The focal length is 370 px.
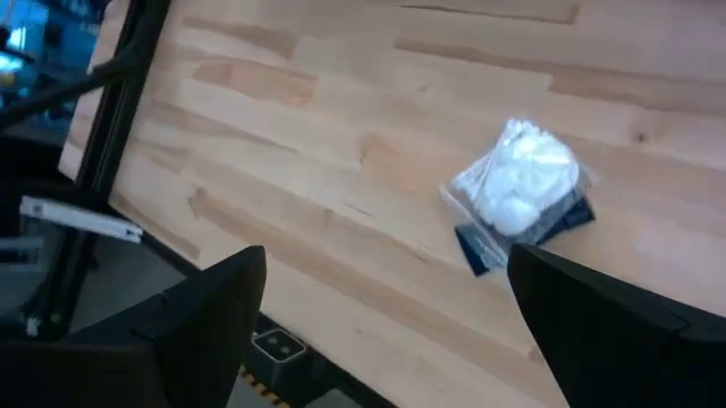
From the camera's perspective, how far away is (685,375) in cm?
6.0

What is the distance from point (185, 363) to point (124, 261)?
0.592 metres

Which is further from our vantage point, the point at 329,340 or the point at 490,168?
the point at 329,340

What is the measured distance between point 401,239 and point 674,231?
0.205 m

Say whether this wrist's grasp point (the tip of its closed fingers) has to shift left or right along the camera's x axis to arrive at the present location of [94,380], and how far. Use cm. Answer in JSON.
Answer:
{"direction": "left", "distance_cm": 4.5}

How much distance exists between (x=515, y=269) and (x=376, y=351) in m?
0.269

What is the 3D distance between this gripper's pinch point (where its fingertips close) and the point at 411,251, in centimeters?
24.1

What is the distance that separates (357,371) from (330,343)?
0.126ft

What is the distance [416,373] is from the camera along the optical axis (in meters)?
0.331

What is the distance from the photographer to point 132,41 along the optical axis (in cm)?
57.1

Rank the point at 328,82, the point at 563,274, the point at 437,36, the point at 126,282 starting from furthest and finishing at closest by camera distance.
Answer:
the point at 126,282, the point at 328,82, the point at 437,36, the point at 563,274

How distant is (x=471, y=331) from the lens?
31.4cm

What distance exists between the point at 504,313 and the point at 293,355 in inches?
7.81

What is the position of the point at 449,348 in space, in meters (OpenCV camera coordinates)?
(0.077, 0.127, 0.320)

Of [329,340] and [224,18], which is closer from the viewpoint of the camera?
[329,340]

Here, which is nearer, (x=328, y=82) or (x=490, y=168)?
(x=490, y=168)

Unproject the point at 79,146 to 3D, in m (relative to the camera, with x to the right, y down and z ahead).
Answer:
(-0.498, -0.098, 0.651)

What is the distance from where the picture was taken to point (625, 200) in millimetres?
272

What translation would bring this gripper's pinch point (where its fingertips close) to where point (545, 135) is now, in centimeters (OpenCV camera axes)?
(13.0, -6.9, 17.3)

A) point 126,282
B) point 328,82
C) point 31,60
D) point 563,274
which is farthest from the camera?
point 31,60

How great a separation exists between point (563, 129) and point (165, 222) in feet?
1.645

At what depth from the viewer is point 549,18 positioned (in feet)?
1.015

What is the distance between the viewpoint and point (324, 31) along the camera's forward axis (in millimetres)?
421

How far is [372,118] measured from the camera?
0.380 m

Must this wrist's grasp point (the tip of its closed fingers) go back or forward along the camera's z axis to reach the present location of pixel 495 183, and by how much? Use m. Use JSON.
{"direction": "forward", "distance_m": 0.181}

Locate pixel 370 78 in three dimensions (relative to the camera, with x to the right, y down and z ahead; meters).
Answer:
(0.010, -0.129, 0.387)

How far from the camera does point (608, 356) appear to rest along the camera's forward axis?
76 mm
